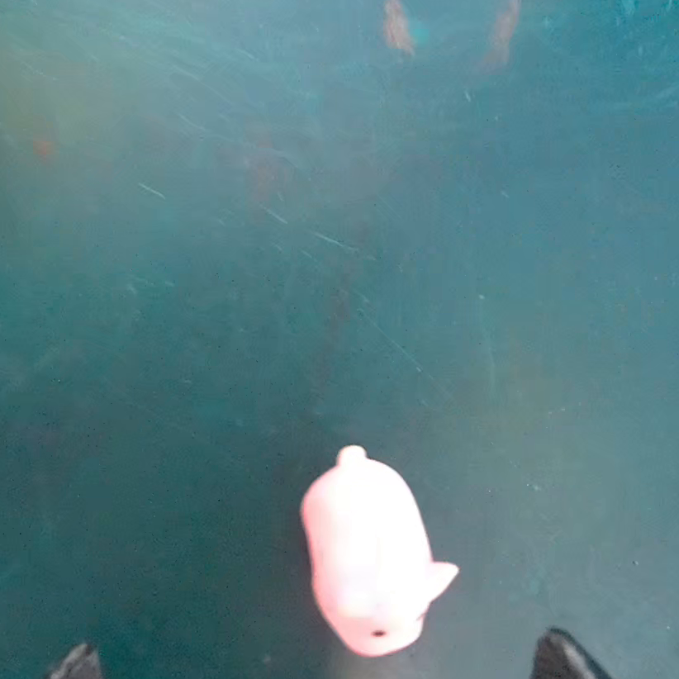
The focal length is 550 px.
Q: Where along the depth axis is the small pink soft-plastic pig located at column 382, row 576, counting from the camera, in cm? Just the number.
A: 13.7
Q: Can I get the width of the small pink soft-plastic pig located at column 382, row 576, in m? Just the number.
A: 0.035
